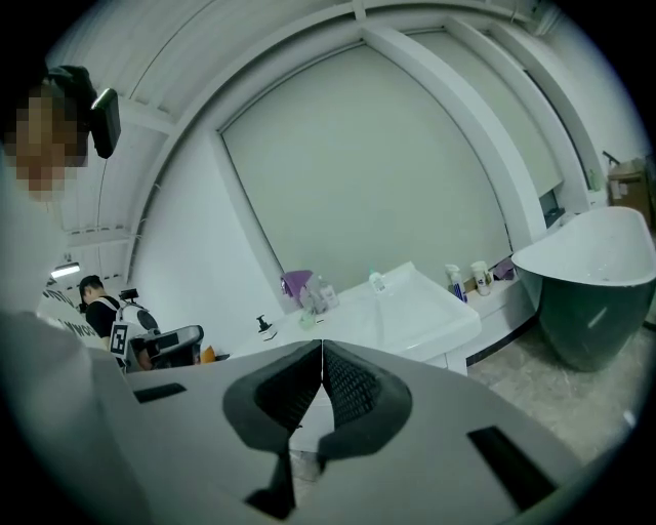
point (x=237, y=267) camera distance ... 0.961 m
larger camera distance point (x=187, y=313) or point (x=251, y=187) ... point (x=187, y=313)
point (x=285, y=140) depth estimate ... 0.884 m
point (x=386, y=135) depth ... 0.732 m
depth reading for point (x=196, y=316) ... 1.265 m
Euclidean point (x=187, y=313)–point (x=237, y=267) ... 1.134 m
